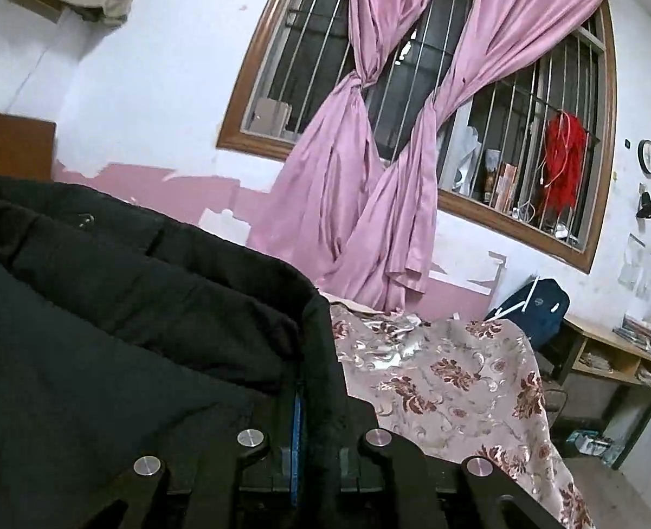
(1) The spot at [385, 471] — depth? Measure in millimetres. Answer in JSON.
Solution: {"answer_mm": 67}
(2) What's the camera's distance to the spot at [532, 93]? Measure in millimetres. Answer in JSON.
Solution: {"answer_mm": 1155}
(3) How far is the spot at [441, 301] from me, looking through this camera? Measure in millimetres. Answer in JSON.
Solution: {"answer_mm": 1260}
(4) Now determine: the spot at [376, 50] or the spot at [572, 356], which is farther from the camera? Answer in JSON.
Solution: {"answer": "spot at [376, 50]"}
